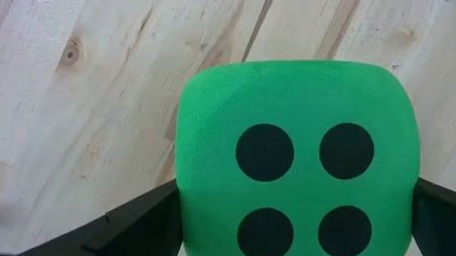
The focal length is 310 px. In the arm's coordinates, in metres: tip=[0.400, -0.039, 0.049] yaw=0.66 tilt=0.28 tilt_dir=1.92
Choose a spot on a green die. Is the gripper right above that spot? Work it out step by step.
Green die: pixel (298, 144)
Where the gripper would land: (298, 187)
Offset right in the image ~ -0.004 m
Offset up in the image ~ 0.018 m
Image right, in the arm's axes = (cos(yaw), sin(yaw)) = (cos(0.66), sin(0.66)) = (0.790, 0.613)
Image up, in the arm's axes = (-sin(yaw), cos(yaw)) = (-0.613, 0.790)
Move = offset right * image right + offset up * image up = -0.004 * (0.790, 0.613) + 0.018 * (-0.613, 0.790) = (-0.014, 0.012) m
Goal = tip + move = (0.400, -0.039) + (-0.014, 0.012) = (0.386, -0.027) m
Distance to move = sqrt((-0.014)**2 + 0.012**2) = 0.018 m
Lined up (within 0.02 m)? 0.018 < 0.02, so yes
